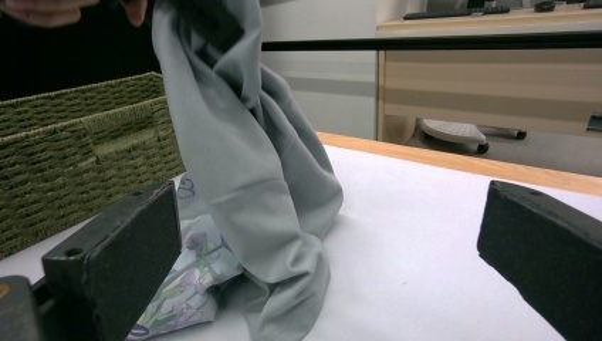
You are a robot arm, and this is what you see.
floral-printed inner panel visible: YES
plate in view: NO
